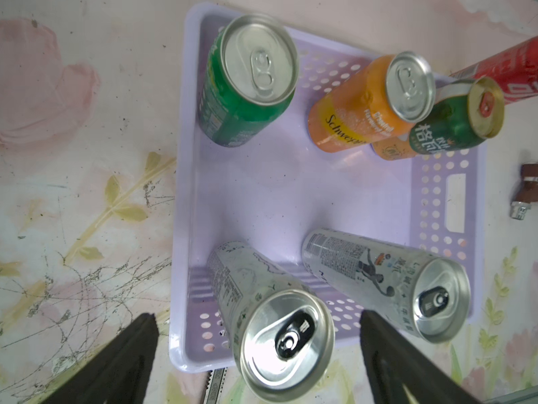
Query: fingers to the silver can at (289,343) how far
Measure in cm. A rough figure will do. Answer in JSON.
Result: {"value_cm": 3}
